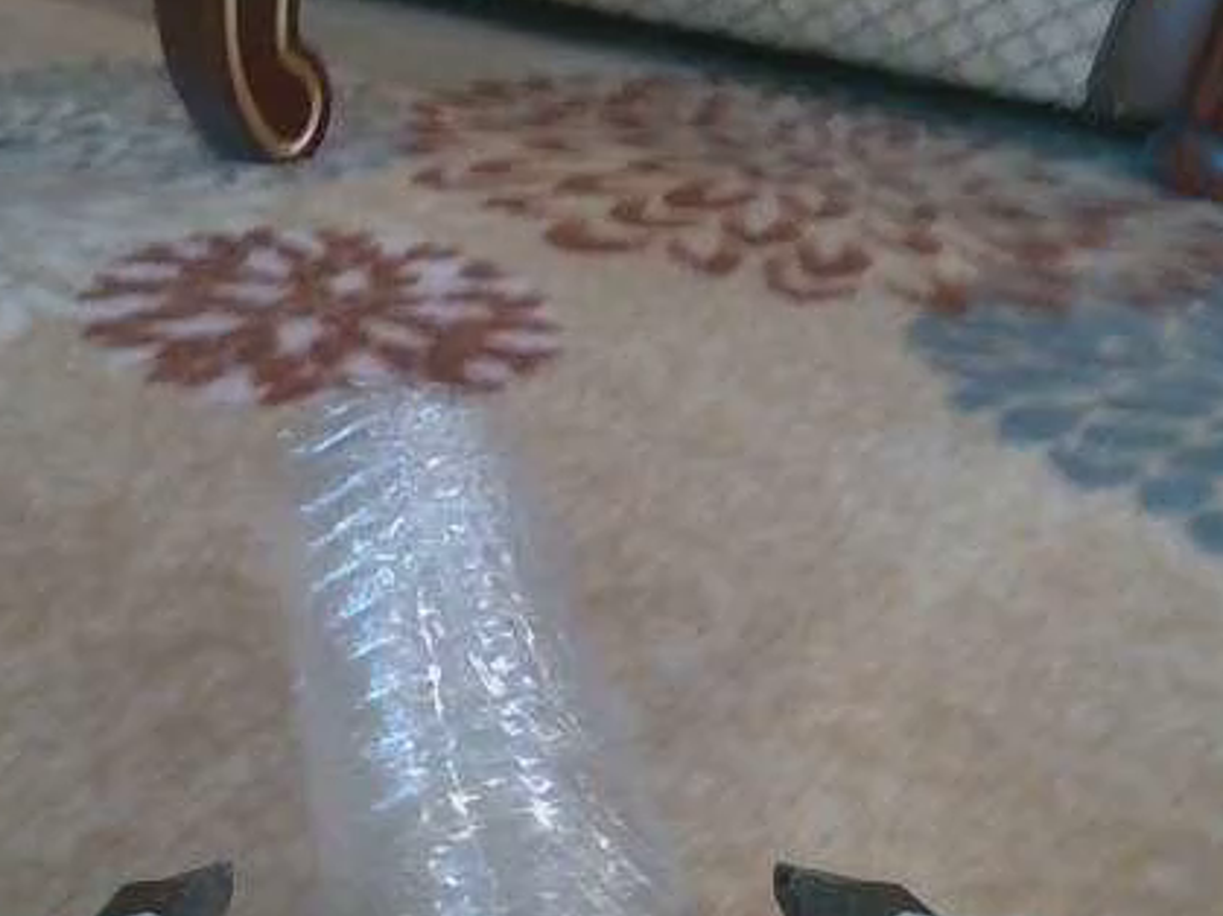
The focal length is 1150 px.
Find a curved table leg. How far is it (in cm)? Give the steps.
Position in the image: (246, 48)
Endpoints: (165, 49), (298, 26)
Size in pixels = sqrt((298 - 165)^2 + (49 - 26)^2) = 135 px
Real size ≈ 7.9 cm
Distance from the camera = focal length * real size / size in pixels = 1150 * 7.9 / 135 = 67.3 cm
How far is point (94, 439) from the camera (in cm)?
42.4
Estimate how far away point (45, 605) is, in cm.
33.9
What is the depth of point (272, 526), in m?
0.386
